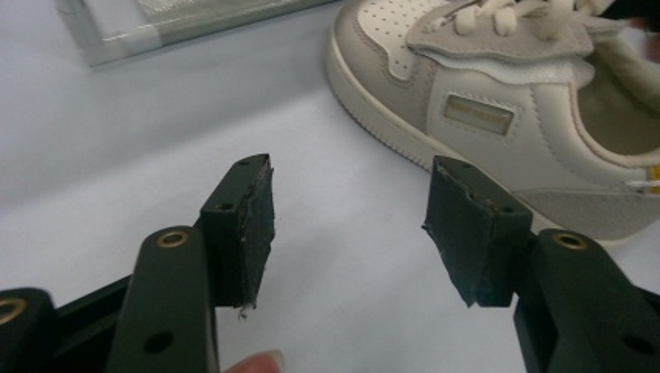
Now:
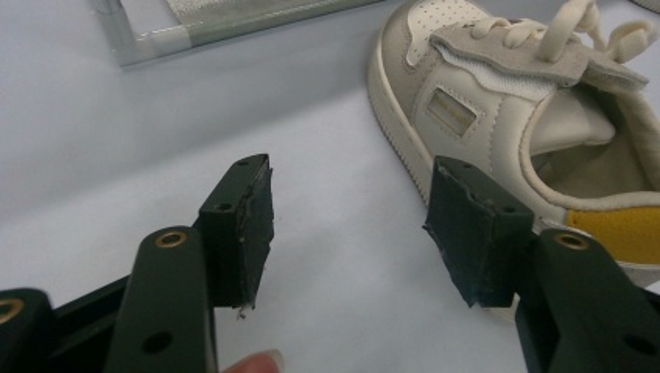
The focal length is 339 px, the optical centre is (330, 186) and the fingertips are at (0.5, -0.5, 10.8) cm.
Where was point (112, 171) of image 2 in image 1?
[84, 171]
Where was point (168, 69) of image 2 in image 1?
[138, 68]
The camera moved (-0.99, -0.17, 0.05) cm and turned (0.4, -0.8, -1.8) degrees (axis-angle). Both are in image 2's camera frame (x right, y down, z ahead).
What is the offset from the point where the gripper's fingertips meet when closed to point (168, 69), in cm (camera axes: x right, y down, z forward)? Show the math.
In image 1: (138, 68)
Lens distortion: small
Without the rotation = (138, 68) rotated by (-0.4, 0.8, 1.8) degrees = (148, 66)
Disparity in x = 148 - 168 = -20 px
Pixels from centre = 148 - 330 = -182 px
Depth = (focal length * move right - pixels from centre * move ahead) / disparity = (339 * (-0.99) - (-182) * 0.05) / (-20) = (-335.61 - (-9.1)) / (-20) = -326.51 / (-20) = 16.3 cm
Right of the camera: about -7.9 cm
Down from the camera: about -5.8 cm
From the fingertips = (right, down, depth) - fingertips = (-7.9, -5.8, 16.3) - (0.5, -0.5, 10.8) = (-8.4, -5.3, 5.5) cm
If I closed now, would that point be between the fingertips? no
